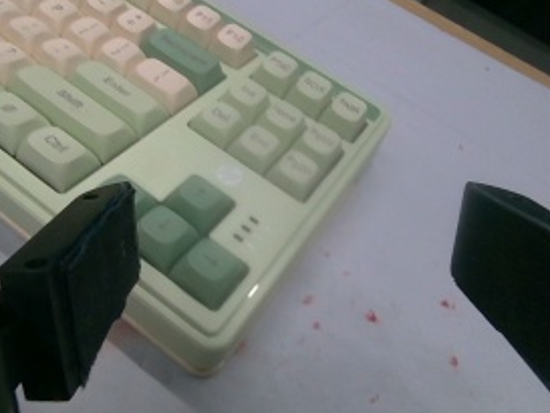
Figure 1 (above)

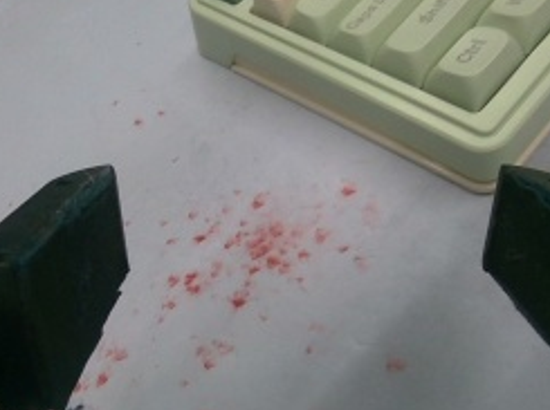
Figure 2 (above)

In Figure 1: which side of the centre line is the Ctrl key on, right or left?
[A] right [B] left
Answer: B
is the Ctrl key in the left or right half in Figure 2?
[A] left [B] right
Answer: B
